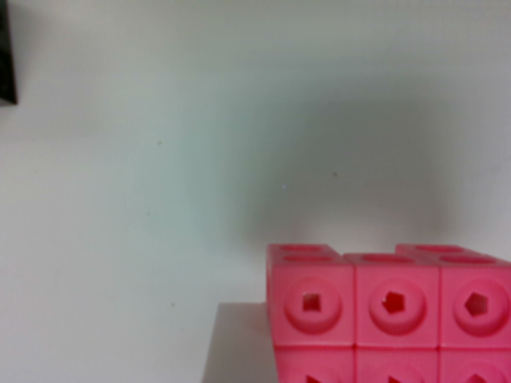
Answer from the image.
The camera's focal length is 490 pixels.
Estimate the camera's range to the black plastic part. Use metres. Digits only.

0.169

